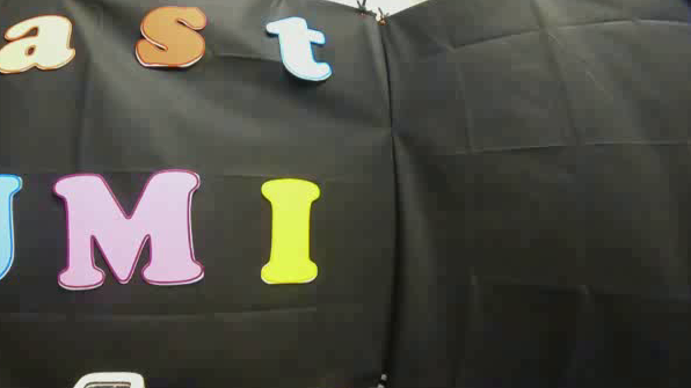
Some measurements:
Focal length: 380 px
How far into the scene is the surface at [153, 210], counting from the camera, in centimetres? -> 84.8
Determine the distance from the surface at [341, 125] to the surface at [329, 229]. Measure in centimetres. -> 37.5
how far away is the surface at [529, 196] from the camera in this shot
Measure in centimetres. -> 89.9
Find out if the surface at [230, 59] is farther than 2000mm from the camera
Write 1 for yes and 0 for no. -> 0
